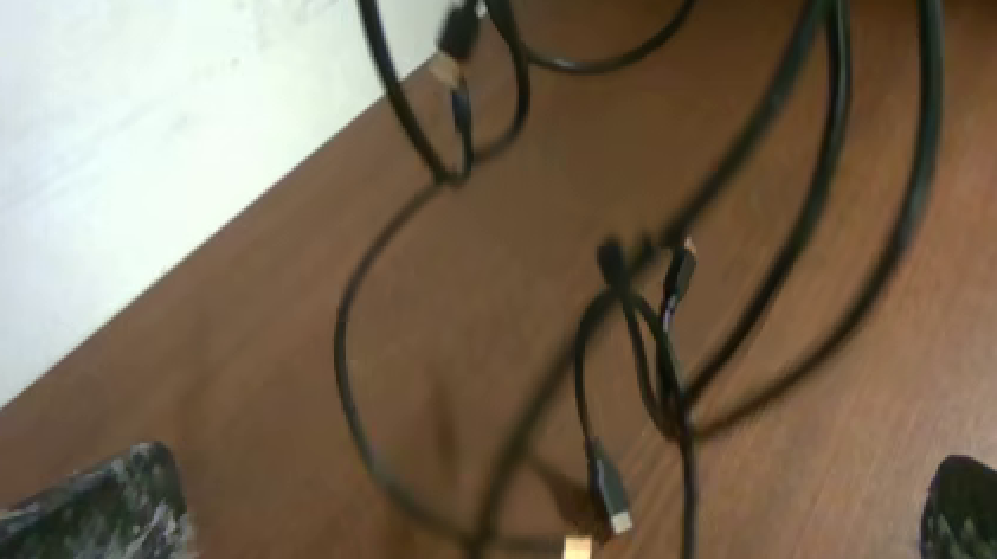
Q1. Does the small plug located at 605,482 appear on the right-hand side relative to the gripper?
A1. yes

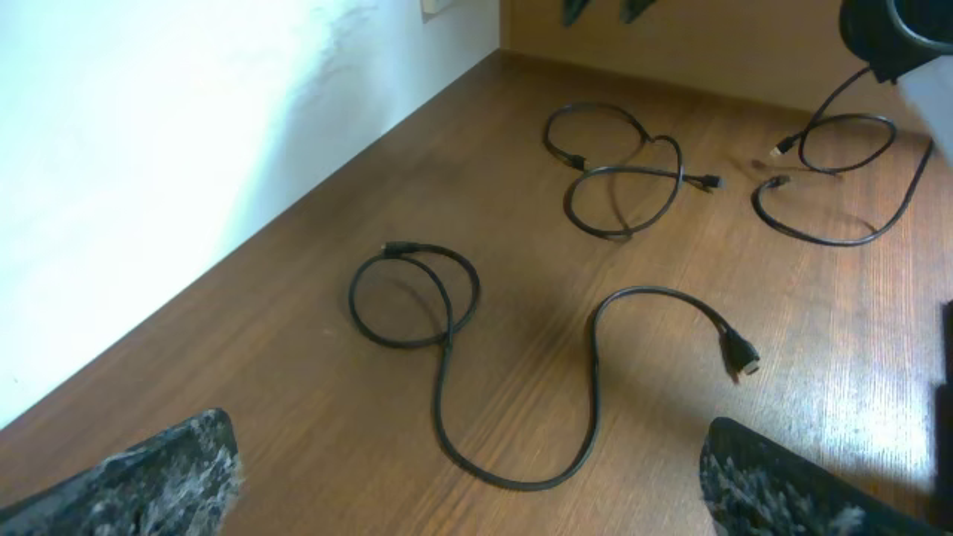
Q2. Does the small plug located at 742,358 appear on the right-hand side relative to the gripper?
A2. yes

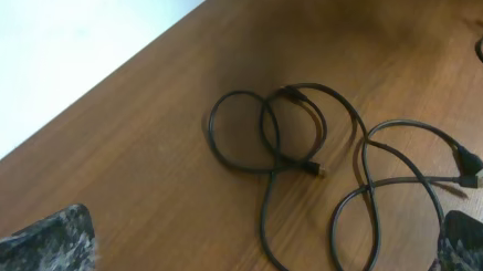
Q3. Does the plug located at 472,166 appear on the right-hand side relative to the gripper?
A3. yes

